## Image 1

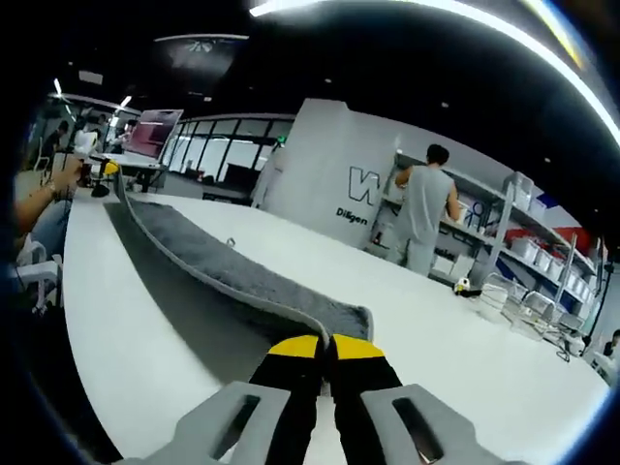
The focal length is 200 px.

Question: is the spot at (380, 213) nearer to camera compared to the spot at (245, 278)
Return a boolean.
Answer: False

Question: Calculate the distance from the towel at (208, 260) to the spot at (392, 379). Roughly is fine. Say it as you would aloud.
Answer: Thirty-five centimetres.

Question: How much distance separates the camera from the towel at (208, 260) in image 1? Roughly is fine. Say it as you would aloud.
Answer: Thirty-three centimetres.

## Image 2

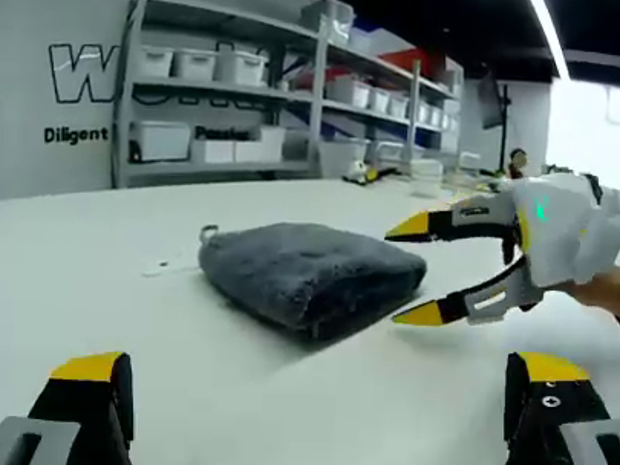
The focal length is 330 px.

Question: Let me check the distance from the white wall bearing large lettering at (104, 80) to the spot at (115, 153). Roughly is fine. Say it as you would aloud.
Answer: Fifty-nine centimetres.

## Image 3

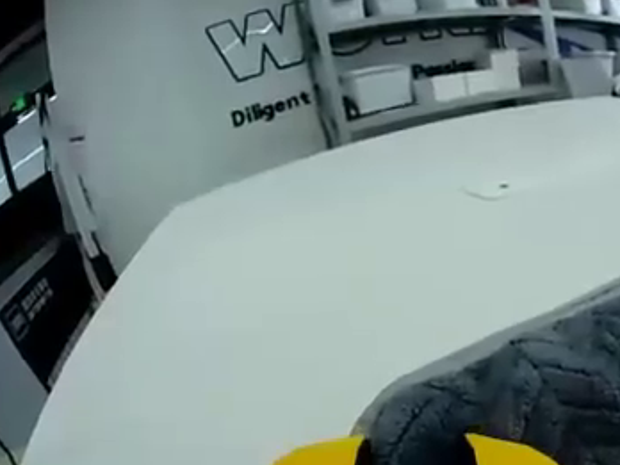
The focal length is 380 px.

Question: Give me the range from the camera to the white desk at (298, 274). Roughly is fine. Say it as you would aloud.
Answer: Thirty-one centimetres.

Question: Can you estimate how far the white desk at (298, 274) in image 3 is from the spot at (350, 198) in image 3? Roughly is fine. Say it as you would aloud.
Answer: Nineteen centimetres.

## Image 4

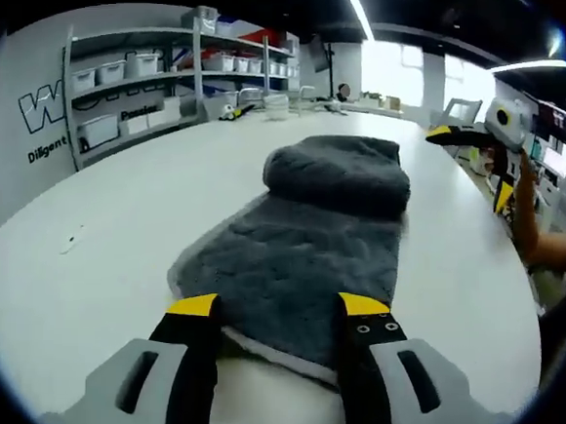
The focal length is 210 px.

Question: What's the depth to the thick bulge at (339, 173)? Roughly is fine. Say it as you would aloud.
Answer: Twenty-two centimetres.

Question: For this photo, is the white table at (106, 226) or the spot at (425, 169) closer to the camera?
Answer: The white table at (106, 226).

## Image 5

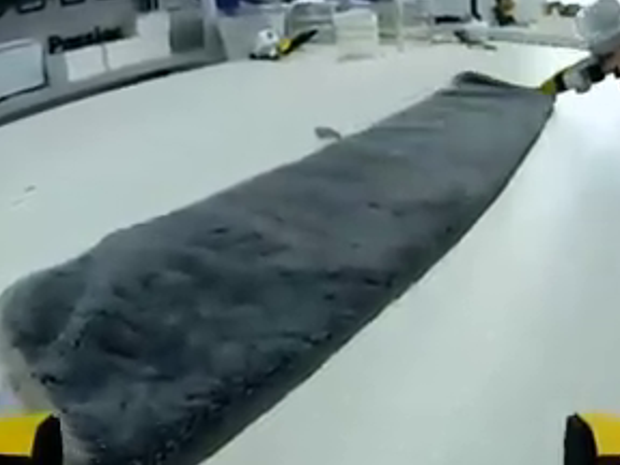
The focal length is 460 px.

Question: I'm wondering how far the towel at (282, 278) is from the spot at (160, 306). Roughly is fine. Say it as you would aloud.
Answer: Six centimetres.

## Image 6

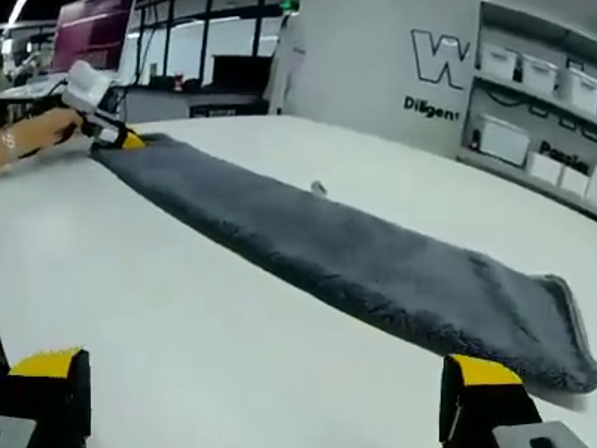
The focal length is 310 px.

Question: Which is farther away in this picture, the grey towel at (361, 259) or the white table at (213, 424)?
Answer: The grey towel.

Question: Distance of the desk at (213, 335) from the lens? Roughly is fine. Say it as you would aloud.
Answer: Eighteen centimetres.

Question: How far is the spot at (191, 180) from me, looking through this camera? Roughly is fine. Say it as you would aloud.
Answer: Thirty-nine centimetres.

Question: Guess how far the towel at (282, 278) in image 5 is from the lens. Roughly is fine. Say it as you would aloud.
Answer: Twenty-three centimetres.

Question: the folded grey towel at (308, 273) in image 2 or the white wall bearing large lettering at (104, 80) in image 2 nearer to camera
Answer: The folded grey towel.

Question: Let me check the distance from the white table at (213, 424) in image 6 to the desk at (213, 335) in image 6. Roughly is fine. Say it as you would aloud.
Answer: Six centimetres.

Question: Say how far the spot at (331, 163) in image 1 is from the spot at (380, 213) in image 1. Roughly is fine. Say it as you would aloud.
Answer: One hundred three centimetres.

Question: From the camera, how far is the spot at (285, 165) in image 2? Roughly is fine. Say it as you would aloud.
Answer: Two hundred fifty-three centimetres.

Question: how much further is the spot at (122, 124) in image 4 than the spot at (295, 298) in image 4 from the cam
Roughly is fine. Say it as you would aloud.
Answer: One hundred thirty-two centimetres.

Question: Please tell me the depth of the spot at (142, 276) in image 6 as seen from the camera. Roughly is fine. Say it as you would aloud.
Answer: Twenty-two centimetres.

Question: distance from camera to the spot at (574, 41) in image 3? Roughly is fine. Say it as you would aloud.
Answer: Two hundred fifty-nine centimetres.

